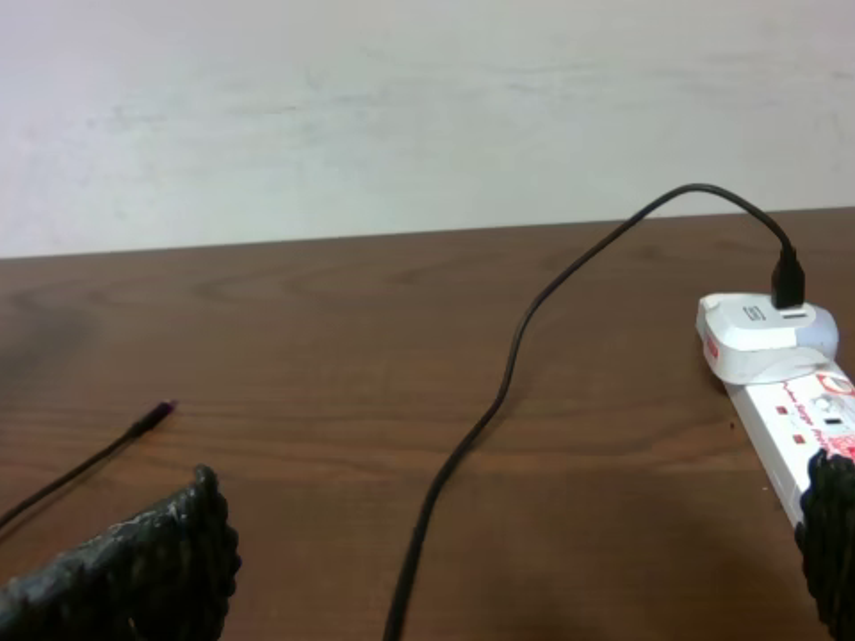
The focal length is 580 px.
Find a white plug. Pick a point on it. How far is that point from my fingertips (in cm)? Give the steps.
Where the fingertips would meet: at (503, 530), depth ≈ 9.5 cm
White plug: at (768, 344), depth ≈ 31.7 cm
Ahead = object depth − fingertip depth = 31.7 − 9.5 = 22.2 cm
Right of the fingertips ≈ 14.5 cm
Down from the fingertips ≈ -2.0 cm
Total distance = √(ahead² + right² + down²) = √(22.2² + 14.5² + (-2.0)²) = 26.6 cm
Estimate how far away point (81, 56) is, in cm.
53.9
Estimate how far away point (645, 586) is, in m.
0.257
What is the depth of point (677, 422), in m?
0.344
